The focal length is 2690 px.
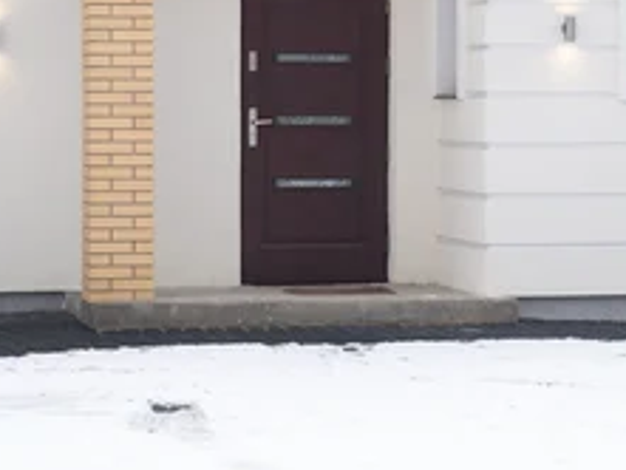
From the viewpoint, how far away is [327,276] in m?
17.5

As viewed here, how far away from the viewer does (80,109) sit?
55.7 ft

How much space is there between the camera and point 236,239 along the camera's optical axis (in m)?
17.4

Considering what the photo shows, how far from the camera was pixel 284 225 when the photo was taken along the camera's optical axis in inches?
687

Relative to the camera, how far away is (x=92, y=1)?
15.9 metres

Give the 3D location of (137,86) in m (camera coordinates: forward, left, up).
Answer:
(15.94, 1.04, 0.88)

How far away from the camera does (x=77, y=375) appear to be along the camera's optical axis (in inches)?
533

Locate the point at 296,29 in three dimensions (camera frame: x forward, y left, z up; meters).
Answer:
(17.39, 0.11, 1.33)

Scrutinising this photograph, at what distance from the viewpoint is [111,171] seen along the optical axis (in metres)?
15.9

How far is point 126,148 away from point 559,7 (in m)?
2.73

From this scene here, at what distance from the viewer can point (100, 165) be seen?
52.3 ft

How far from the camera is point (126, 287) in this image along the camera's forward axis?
15958 mm

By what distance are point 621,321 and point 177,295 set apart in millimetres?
2720

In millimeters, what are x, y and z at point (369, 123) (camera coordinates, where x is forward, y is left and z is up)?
(17514, -368, 728)
